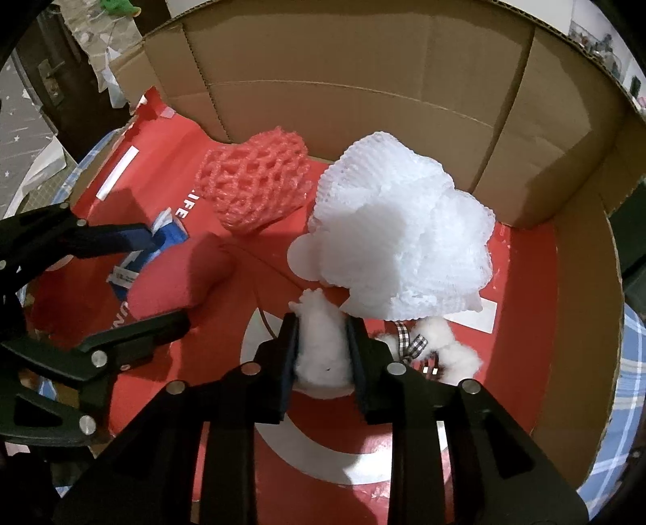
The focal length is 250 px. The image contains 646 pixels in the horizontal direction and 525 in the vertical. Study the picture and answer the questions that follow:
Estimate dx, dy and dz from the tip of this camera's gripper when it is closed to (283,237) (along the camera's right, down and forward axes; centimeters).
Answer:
(-2.5, -4.9, 2.8)

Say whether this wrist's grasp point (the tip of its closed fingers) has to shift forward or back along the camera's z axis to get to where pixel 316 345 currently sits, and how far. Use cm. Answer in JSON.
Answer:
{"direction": "back", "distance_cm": 3.0}

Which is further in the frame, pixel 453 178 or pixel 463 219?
pixel 453 178

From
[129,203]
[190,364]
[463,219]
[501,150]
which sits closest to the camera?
[463,219]

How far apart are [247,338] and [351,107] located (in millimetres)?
149

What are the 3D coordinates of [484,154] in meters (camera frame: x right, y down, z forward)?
(0.095, -0.060, 0.113)

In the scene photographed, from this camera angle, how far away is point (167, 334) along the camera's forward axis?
9.5cm

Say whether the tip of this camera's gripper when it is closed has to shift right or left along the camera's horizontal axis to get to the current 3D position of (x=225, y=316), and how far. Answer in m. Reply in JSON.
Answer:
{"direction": "left", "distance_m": 0.058}

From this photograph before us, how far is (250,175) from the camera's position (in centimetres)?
11.8

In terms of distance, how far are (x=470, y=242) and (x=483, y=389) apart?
0.181ft

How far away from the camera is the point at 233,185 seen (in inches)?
4.50

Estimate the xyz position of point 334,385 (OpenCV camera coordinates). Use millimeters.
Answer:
(5, 50, 88)

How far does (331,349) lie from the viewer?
0.098 meters

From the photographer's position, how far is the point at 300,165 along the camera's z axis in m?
0.145

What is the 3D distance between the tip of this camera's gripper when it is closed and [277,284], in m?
0.037

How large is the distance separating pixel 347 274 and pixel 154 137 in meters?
0.221

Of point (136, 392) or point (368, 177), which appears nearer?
point (368, 177)

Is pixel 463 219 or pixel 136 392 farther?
pixel 136 392

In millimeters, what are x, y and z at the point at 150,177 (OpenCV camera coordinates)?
(-151, -71, 176)

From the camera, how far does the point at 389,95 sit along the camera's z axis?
113mm

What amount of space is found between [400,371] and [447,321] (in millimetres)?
70

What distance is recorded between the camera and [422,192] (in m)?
0.085

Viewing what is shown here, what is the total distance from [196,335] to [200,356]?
0.013 meters

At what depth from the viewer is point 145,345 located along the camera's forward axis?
3.24 inches

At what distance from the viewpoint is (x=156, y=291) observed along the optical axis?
118mm

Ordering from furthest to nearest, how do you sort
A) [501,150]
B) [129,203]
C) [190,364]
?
[129,203] → [190,364] → [501,150]
